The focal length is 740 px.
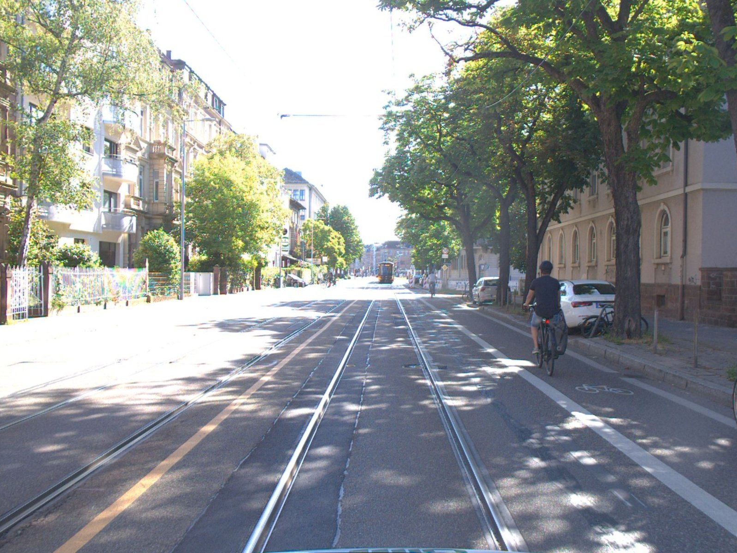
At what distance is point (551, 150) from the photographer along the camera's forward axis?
25623 mm

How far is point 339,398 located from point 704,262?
57.2ft

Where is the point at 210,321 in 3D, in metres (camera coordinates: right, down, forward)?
(-5.07, 1.37, 23.92)

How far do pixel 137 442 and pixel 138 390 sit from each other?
9.87ft

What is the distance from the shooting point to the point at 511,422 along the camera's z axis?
8.03 meters

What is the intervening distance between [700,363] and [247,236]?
39.4m

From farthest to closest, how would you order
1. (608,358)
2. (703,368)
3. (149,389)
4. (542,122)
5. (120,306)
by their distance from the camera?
(542,122), (120,306), (608,358), (703,368), (149,389)

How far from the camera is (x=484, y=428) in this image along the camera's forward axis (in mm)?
7653

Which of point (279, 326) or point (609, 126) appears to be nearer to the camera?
point (609, 126)

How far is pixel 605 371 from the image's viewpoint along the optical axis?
13.1 metres

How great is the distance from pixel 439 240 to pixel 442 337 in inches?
2054

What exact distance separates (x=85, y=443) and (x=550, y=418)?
4.81 m

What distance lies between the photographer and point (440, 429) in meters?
7.54

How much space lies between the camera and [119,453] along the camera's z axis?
6.51 m

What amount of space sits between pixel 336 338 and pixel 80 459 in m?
11.8

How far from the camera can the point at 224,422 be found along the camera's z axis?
7789 millimetres

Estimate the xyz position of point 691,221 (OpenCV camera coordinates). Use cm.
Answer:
(1037, -167, 2387)

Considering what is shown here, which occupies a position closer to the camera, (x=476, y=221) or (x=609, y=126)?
(x=609, y=126)

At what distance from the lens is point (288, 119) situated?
65.6ft

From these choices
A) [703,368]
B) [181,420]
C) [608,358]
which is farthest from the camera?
[608,358]

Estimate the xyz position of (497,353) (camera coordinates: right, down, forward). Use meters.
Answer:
(2.63, 1.49, 15.17)

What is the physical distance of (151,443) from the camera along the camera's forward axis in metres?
6.82

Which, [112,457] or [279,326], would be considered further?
[279,326]
